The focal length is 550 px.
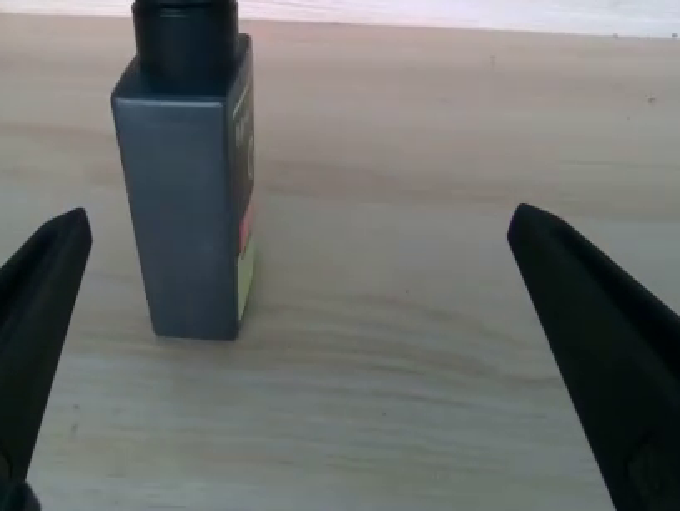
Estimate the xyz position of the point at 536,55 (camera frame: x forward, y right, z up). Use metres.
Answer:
(0.455, 0.155, 0.160)

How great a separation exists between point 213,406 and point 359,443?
0.053 meters

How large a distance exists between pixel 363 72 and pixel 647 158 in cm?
19.3

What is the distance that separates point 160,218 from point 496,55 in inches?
14.35

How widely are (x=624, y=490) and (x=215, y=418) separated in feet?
0.434

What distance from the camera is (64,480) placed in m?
0.166

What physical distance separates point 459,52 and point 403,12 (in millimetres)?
65

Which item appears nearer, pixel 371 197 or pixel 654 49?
pixel 371 197

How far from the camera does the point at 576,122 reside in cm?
37.7

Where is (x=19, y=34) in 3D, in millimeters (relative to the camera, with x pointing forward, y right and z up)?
(437, -280, 194)

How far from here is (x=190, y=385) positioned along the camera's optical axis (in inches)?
7.69

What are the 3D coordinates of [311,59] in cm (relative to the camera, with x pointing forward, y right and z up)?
(42.0, -2.2, 15.2)

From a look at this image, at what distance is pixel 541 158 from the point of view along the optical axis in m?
0.338

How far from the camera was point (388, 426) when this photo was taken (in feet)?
0.633

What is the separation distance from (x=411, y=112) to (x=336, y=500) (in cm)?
26.8

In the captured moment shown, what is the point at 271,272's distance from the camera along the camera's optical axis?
0.796 ft

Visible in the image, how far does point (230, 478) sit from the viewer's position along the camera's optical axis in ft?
0.572

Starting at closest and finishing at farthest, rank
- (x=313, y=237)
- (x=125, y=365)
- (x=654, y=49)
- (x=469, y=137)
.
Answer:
(x=125, y=365)
(x=313, y=237)
(x=469, y=137)
(x=654, y=49)

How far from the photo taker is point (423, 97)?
0.388 metres

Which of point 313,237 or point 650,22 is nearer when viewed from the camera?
point 313,237

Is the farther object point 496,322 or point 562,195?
point 562,195

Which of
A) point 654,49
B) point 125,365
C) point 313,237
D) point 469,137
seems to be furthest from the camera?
point 654,49

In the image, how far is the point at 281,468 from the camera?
0.179 metres
